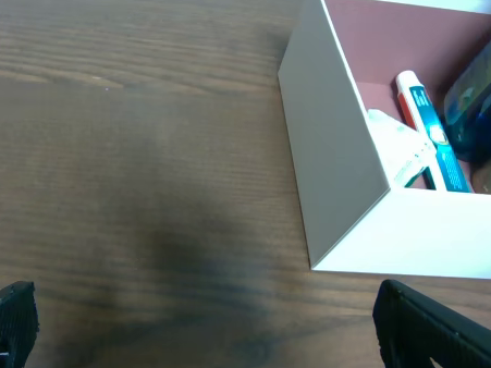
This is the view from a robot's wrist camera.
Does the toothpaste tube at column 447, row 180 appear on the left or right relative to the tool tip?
Right
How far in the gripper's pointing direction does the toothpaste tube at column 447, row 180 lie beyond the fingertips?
6.1 inches
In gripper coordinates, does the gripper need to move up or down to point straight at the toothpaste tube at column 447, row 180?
Down
